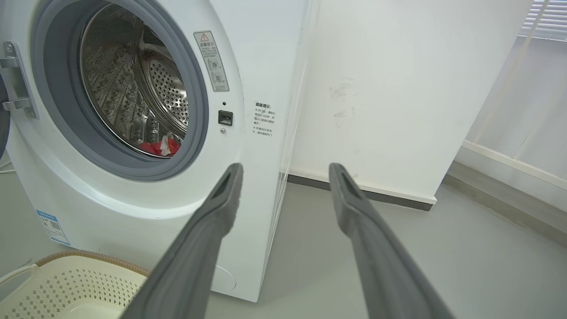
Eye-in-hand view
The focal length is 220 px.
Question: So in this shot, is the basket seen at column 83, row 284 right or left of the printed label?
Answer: left

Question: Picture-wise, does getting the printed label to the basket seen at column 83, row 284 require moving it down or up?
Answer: down

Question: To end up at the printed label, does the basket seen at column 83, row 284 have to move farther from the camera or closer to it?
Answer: closer

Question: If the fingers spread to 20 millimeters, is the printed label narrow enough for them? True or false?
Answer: false

